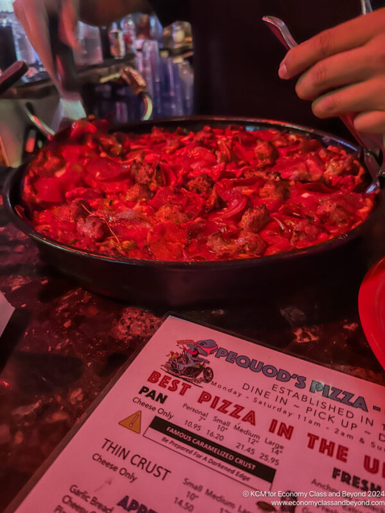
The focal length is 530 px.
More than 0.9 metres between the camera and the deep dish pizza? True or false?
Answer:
False.
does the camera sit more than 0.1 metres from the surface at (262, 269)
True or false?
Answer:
True.
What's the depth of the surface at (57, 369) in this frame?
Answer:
About 0.296 metres.
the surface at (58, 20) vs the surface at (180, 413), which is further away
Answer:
The surface at (58, 20).
